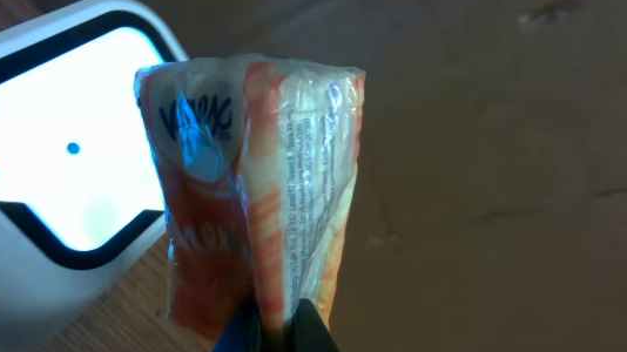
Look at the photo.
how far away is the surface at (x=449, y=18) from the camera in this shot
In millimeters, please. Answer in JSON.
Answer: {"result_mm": 170}
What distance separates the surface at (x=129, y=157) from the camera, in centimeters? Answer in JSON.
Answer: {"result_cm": 13.9}
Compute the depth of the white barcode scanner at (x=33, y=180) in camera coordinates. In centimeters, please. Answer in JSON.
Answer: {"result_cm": 11.4}
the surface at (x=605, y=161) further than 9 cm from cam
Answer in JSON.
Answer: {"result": true}
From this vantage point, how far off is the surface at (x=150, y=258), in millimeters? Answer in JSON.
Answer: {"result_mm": 221}
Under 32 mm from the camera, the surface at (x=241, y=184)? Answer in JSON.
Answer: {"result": false}
